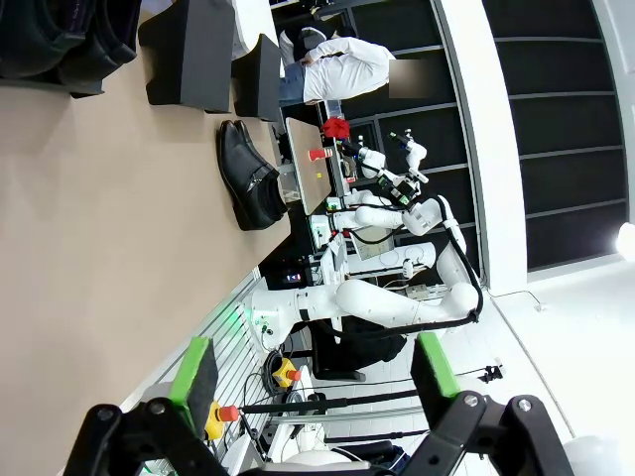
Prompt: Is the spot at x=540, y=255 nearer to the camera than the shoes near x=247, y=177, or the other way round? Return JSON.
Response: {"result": "shoes near x=247, y=177"}

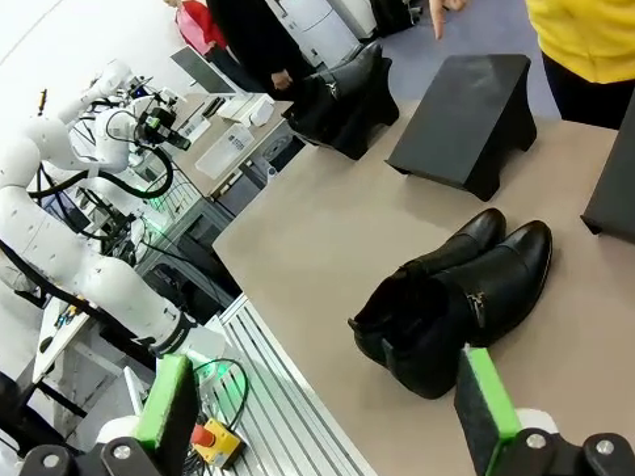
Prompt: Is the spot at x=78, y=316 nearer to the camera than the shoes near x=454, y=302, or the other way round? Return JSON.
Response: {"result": "shoes near x=454, y=302"}

